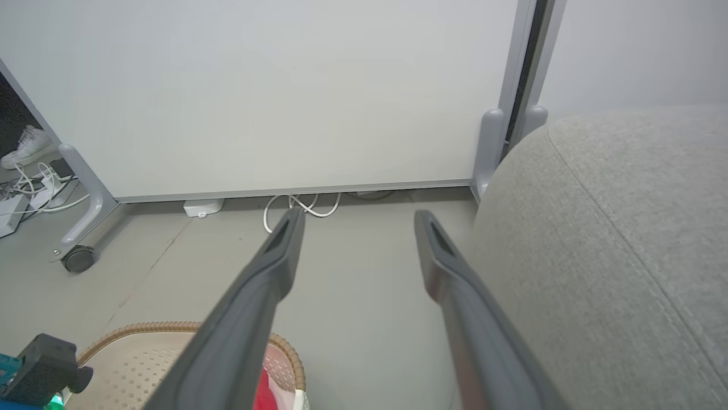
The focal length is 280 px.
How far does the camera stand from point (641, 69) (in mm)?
459

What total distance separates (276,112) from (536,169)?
1.533 feet

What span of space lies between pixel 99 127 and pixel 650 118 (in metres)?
0.904

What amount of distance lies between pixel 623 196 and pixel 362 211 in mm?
553

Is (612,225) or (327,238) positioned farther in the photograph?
(327,238)

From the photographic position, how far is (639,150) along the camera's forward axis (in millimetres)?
197

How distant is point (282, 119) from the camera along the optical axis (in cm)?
55.8

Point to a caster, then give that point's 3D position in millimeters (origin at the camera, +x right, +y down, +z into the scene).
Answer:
(77,258), at (-660, 129, 616)

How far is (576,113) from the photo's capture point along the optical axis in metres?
0.522

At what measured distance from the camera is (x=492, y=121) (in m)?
0.535

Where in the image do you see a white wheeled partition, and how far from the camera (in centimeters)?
(273, 91), 52.2 centimeters

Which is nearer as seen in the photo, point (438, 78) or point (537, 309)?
point (537, 309)

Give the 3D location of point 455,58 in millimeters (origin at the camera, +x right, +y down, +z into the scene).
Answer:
(162, -247, 471)

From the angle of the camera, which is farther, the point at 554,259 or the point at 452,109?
the point at 452,109

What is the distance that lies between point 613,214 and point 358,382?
0.392 meters

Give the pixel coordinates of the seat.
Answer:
[614,238]

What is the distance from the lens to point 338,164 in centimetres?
62.1

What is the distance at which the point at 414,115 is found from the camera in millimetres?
542

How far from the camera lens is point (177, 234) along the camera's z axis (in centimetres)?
70.1

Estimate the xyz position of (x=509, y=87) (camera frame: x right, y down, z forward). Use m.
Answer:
(0.272, -0.211, 0.502)
